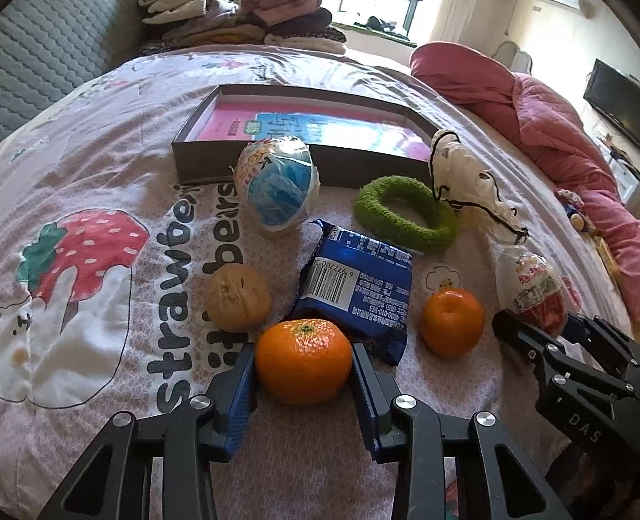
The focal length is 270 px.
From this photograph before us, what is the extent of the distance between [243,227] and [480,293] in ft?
0.565

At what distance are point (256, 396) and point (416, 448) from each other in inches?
2.77

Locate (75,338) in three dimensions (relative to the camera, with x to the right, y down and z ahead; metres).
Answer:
(-0.127, 0.038, 0.094)

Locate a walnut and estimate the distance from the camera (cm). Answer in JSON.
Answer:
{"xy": [238, 296], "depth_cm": 11.7}

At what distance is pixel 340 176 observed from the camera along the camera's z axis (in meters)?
0.218

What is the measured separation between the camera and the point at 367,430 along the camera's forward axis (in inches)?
2.76

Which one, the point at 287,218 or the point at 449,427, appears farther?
the point at 287,218

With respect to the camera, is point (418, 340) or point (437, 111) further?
point (437, 111)

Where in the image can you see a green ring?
(405, 219)

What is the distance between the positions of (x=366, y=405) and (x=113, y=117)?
452 mm

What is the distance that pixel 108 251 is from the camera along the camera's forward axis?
12.9 centimetres

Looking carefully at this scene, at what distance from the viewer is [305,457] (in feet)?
0.298

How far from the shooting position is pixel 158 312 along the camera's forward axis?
0.119 meters

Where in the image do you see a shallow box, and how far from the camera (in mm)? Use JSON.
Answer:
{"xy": [310, 133], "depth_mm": 284}

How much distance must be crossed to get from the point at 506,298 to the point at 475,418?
10.7 cm

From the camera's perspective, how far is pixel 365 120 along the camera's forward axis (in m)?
0.359

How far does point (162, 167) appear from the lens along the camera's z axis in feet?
0.669

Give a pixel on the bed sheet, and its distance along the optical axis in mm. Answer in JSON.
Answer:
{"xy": [90, 164], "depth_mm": 192}

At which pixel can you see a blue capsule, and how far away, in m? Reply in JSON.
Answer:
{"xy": [277, 182], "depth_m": 0.133}

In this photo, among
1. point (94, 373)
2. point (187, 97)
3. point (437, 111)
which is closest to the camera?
point (94, 373)

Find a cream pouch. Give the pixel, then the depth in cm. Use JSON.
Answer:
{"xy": [464, 177], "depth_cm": 15.9}

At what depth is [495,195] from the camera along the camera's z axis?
15.3 centimetres

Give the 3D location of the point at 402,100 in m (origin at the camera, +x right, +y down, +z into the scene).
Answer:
(0.189, -0.364, 0.520)
